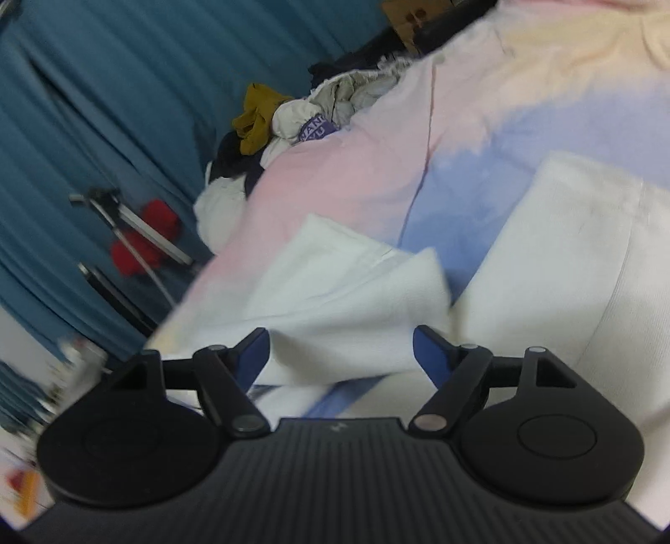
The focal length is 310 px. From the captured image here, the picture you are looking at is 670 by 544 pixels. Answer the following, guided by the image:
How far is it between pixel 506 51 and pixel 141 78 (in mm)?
1530

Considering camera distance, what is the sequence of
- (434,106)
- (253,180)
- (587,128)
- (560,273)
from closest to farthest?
(560,273) → (587,128) → (434,106) → (253,180)

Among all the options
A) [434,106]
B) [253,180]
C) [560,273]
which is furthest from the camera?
[253,180]

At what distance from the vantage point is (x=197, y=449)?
4.7 centimetres

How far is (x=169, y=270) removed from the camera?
1.469 m

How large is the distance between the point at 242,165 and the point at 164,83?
67.7 cm

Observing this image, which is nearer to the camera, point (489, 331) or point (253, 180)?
point (489, 331)

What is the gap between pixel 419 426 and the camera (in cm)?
5.6

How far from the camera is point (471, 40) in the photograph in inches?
15.34

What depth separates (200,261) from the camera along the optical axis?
1427 millimetres

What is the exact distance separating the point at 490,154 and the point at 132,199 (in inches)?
63.59

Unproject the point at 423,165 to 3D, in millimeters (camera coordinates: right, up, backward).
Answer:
(80, 94, -290)

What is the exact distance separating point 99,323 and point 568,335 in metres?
2.121

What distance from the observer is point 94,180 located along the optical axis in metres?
1.185

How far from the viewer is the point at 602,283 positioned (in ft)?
0.403

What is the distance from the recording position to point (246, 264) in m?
0.393

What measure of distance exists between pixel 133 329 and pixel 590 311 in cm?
203.6

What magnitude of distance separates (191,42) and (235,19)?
23.7 cm

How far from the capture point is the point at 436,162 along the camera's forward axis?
0.922 feet

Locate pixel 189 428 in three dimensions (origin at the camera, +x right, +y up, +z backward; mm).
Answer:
(-31, -34, -51)

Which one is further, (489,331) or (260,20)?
(260,20)

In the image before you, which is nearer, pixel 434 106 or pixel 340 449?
pixel 340 449

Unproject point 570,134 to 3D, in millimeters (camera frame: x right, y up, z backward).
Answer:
(192, 107, -194)
